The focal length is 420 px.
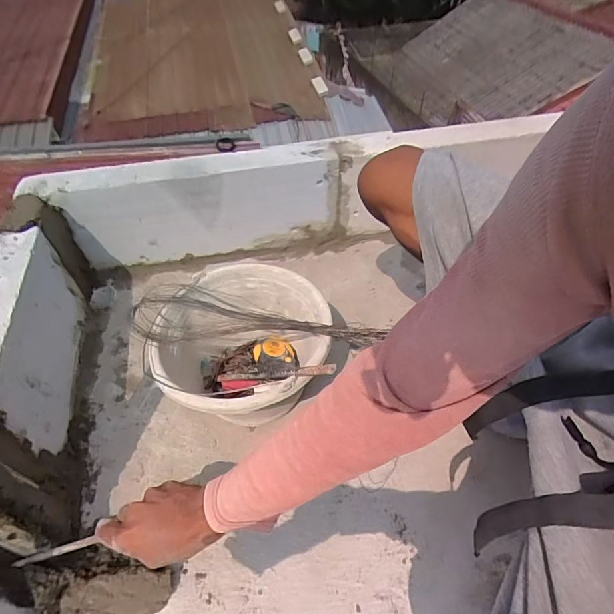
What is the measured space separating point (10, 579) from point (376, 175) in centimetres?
64.1

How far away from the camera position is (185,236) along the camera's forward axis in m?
0.86

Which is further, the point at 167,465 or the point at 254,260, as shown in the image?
the point at 254,260

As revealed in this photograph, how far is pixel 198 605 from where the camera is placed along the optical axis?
0.51 metres

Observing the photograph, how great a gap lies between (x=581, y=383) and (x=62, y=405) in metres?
0.67

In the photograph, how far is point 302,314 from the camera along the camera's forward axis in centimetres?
67.0

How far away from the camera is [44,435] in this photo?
0.58 meters

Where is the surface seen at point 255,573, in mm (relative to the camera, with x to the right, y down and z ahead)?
(-65, 334, 527)

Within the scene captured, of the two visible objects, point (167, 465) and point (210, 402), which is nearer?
point (210, 402)

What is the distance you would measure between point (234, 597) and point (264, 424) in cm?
21.9

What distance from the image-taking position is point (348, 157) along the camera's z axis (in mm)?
820

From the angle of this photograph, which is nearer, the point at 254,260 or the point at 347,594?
the point at 347,594

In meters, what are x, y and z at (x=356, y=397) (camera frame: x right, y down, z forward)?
(0.043, 0.078, 0.363)

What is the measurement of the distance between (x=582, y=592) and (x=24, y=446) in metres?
0.59

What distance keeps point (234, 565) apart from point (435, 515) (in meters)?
0.27

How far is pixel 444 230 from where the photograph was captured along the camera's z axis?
490 mm

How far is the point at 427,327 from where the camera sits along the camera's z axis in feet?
1.01

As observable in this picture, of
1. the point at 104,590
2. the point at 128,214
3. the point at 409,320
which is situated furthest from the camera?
the point at 128,214

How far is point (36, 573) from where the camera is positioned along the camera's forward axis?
0.47m

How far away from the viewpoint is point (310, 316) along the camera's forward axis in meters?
0.65

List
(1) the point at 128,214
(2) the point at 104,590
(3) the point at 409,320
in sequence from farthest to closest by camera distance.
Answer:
(1) the point at 128,214 → (2) the point at 104,590 → (3) the point at 409,320

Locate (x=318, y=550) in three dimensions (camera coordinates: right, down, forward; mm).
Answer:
(15, 314, 543)

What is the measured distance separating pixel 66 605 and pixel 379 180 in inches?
25.01
